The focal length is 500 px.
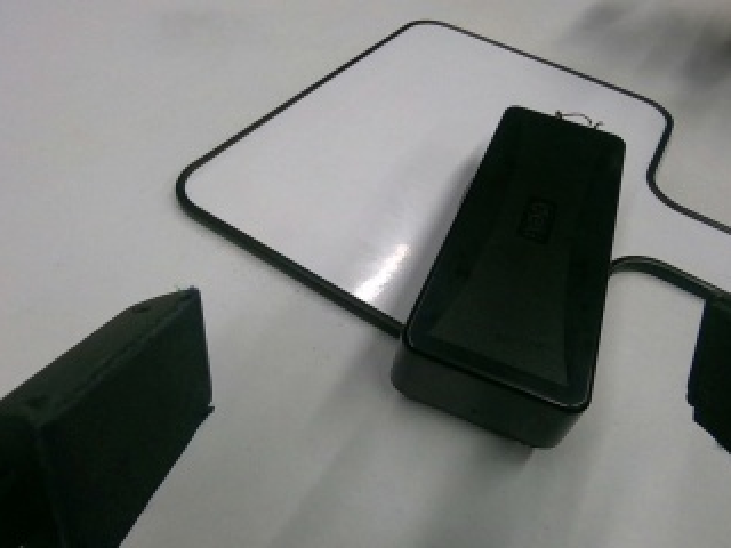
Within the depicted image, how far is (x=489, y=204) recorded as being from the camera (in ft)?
0.518

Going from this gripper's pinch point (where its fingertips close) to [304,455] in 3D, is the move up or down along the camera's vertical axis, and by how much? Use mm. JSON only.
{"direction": "down", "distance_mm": 43}

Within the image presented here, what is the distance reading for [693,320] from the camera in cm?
17.0

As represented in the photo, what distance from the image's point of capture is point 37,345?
6.25 inches

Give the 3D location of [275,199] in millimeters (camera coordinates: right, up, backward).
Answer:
(-35, 29, -199)

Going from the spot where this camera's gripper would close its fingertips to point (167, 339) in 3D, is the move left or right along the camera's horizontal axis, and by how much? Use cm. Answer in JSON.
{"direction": "left", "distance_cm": 4.9}

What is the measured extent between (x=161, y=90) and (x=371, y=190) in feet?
0.403

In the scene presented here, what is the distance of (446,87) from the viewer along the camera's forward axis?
25.7cm

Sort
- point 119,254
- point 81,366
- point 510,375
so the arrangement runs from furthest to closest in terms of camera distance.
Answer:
1. point 119,254
2. point 510,375
3. point 81,366

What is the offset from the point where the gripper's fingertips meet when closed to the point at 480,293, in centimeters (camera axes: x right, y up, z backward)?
(1.3, 0.2, -2.3)

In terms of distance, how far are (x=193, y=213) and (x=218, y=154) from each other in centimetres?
3.7

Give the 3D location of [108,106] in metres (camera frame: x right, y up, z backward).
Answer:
(-0.118, 0.077, -0.237)

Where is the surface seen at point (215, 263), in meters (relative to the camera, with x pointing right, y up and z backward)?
(-0.052, 0.004, -0.180)

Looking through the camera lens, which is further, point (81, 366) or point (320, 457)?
point (320, 457)

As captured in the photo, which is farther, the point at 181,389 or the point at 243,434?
the point at 243,434

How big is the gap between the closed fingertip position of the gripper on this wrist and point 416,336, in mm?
17

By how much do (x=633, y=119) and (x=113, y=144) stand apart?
0.250 meters

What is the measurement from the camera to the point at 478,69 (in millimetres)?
271

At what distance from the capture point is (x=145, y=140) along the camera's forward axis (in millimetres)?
223

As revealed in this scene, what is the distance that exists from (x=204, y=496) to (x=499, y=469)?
80mm

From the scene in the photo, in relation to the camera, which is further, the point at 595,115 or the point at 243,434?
the point at 595,115

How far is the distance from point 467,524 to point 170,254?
13.2 centimetres

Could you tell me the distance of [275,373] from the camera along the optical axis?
0.154 meters

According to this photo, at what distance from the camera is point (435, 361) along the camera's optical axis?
0.404ft

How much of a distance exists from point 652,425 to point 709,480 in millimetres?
20

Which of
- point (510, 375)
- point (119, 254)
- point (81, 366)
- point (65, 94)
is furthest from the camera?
point (65, 94)

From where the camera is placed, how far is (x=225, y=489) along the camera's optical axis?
0.437 feet
